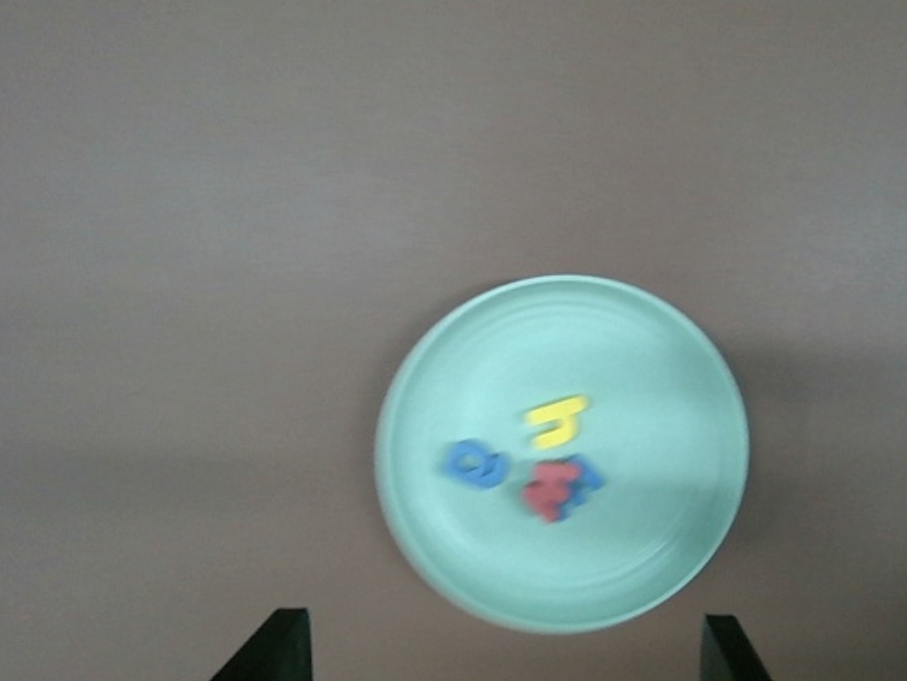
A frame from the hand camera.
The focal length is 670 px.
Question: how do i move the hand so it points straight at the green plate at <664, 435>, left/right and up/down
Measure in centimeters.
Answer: right: 7.6 / up: 2.0

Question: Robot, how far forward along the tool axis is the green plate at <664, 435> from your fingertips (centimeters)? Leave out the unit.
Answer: 22.1

